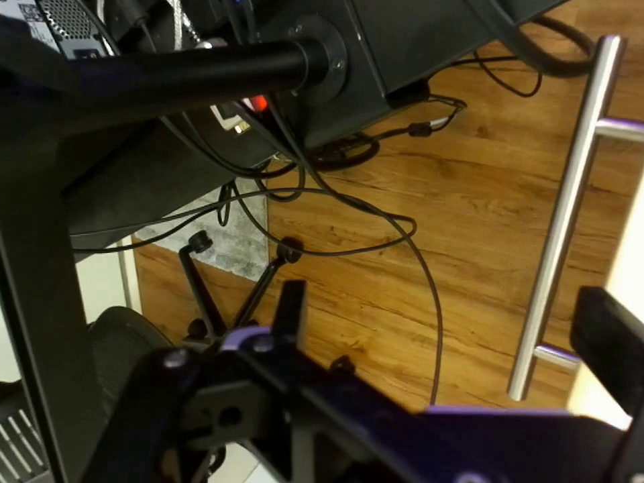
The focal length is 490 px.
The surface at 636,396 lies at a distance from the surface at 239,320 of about 1.3 meters.
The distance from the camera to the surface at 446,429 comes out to 0.1 meters.
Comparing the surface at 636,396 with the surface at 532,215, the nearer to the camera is the surface at 636,396.
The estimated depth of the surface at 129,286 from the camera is 1.9 meters.
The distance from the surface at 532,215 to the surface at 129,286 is 1.4 meters.
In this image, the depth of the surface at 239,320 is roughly 1.4 meters.
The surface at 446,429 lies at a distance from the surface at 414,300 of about 1.2 meters.
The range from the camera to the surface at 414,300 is 1.3 meters.
